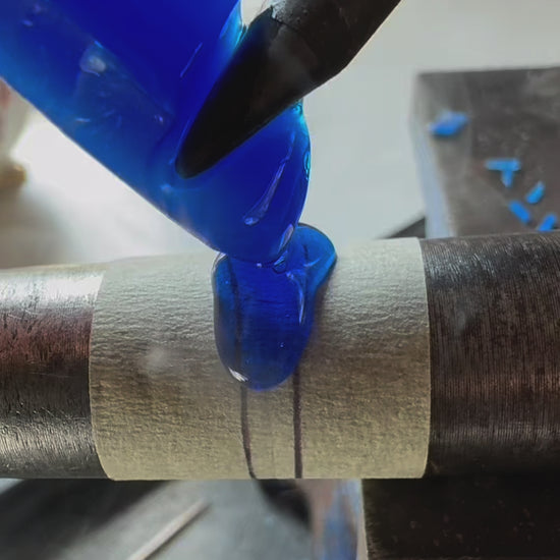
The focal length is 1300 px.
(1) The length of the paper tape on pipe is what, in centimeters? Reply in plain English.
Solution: I'd guess 2.4 cm.
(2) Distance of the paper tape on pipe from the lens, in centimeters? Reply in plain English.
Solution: About 9.1 cm from the camera.
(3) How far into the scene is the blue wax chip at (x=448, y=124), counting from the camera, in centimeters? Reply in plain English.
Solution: 13.3 cm from the camera.
